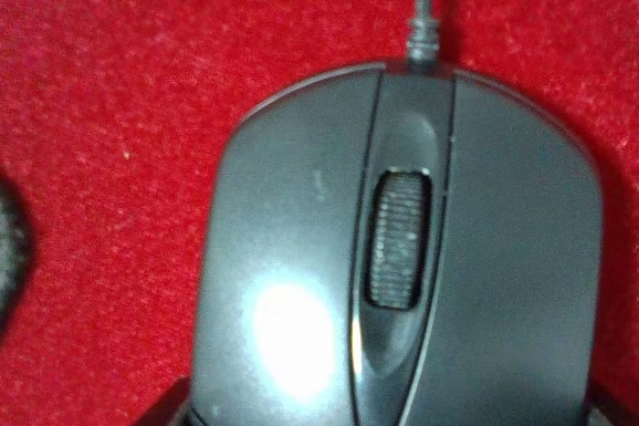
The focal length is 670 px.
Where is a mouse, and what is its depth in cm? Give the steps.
Pixel: (396, 310)
Endpoints: (203, 269), (595, 306)
Apparent size = sqrt((595 - 203)^2 + (306 - 269)^2) = 394 px
Real size ≈ 5.6 cm
Depth = focal length * real size / apparent size = 670 * 5.6 / 394 = 9.5 cm
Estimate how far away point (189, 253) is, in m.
0.126
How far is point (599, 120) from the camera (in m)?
0.112
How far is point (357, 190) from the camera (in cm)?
9.4
